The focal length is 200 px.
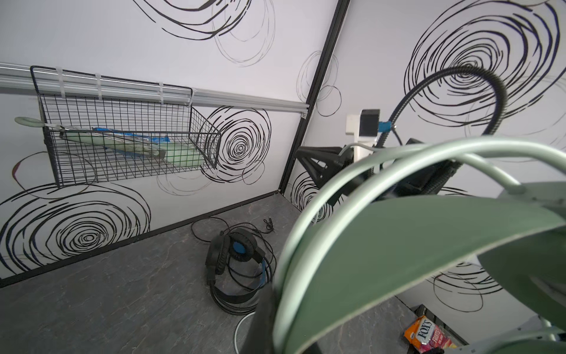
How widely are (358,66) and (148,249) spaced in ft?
2.968

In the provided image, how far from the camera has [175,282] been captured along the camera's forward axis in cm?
53.1

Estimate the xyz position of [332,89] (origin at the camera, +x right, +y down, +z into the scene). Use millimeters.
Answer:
(214, -348, 810)

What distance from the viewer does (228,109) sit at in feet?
2.106

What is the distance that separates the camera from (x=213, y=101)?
555mm

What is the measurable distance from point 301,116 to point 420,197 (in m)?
0.853

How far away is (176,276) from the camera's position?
544 millimetres

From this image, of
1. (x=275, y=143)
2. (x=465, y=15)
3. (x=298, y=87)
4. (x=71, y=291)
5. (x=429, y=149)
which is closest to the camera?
(x=429, y=149)

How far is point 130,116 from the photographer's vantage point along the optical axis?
1.474ft

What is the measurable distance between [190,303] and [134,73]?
20.66 inches

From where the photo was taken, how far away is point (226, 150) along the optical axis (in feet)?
2.362

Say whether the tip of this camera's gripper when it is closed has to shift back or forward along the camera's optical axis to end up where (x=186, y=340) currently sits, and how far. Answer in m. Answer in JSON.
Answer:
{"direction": "forward", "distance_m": 0.347}

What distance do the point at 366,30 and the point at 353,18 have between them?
0.246ft

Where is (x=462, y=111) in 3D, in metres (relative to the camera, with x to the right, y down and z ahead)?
(0.512, -0.182, 0.557)

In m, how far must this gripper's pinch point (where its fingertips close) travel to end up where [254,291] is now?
0.518

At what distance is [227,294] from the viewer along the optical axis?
54.7 centimetres

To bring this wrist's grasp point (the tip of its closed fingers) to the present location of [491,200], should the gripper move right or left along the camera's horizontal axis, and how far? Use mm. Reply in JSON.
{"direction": "right", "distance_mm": 80}

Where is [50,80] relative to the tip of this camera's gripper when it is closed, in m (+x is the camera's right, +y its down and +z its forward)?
(-0.389, -0.209, 0.239)

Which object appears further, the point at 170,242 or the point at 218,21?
the point at 170,242

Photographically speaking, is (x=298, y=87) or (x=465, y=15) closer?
(x=465, y=15)

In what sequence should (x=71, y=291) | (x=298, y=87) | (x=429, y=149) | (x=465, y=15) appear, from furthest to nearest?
1. (x=298, y=87)
2. (x=465, y=15)
3. (x=71, y=291)
4. (x=429, y=149)

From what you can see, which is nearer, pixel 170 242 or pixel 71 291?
pixel 71 291

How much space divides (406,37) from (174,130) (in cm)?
74.4

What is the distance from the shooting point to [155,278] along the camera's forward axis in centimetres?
52.5

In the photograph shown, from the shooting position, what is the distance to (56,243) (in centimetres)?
49.8

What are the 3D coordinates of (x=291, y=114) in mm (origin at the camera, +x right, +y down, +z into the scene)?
(46, -262, 850)

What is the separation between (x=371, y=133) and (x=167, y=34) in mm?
476
